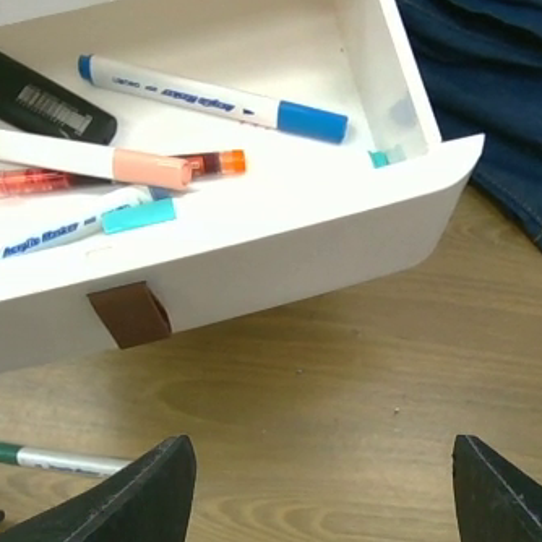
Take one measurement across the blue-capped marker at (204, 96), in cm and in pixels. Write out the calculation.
Actual size ~ 12.3 cm
Opposite edges: (78, 67), (345, 130)
Apparent size = sqrt((345 - 78)**2 + (130 - 67)**2) = 274 px
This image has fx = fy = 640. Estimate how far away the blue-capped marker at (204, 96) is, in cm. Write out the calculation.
Distance from the camera = focal length * actual size / apparent size = 640 * 12.3 / 274 = 28.7 cm
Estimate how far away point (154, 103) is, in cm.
28.6
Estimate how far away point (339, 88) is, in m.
0.294
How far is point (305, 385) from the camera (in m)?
0.426
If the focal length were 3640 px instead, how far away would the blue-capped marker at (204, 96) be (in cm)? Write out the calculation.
Distance from the camera = focal length * actual size / apparent size = 3640 * 12.3 / 274 = 163.4 cm
